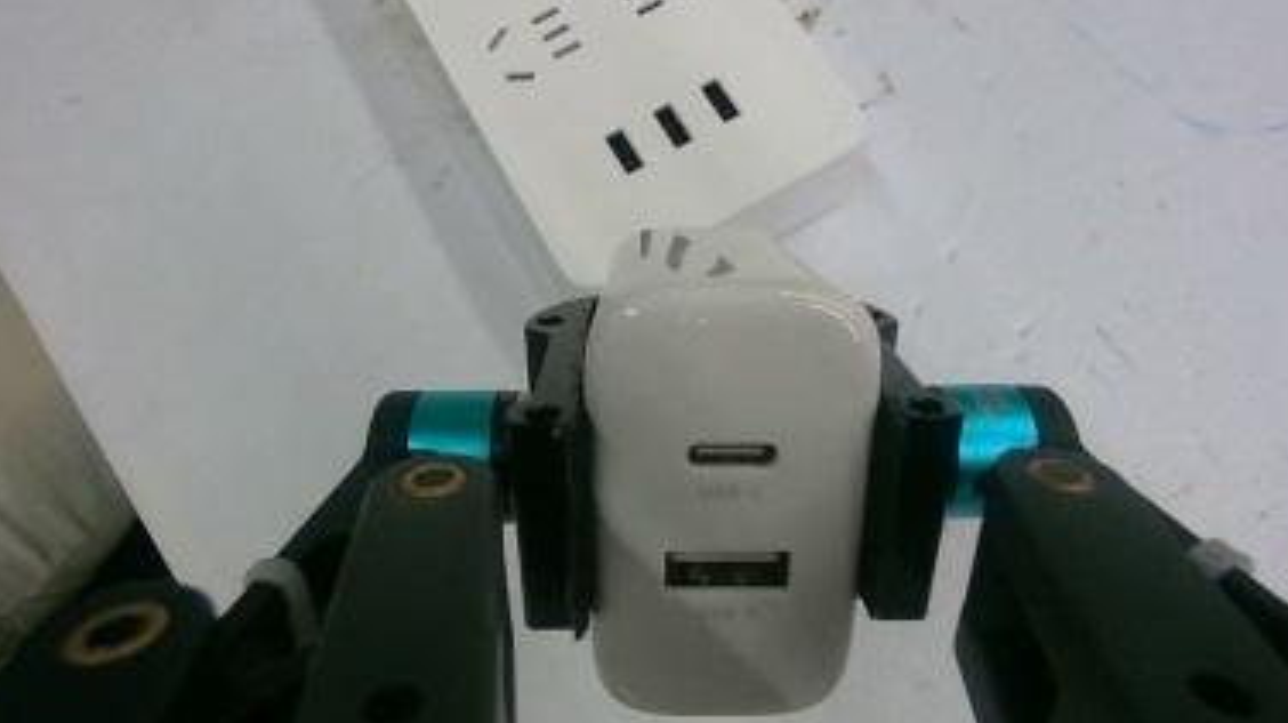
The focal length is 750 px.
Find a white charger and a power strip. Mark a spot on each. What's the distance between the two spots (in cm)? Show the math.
White charger: at (731, 358), depth ≈ 8.4 cm
Power strip: at (662, 104), depth ≈ 19.0 cm
Gap in the image plane ≈ 7.1 cm
Depth gap = 19.0 − 8.4 = 10.6 cm
Total distance = √(gap in the image plane² + depth gap²) = √(7.1² + 10.6²) = 12.8 cm
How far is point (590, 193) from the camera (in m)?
0.185
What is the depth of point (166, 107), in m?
0.235
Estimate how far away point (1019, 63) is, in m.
0.219
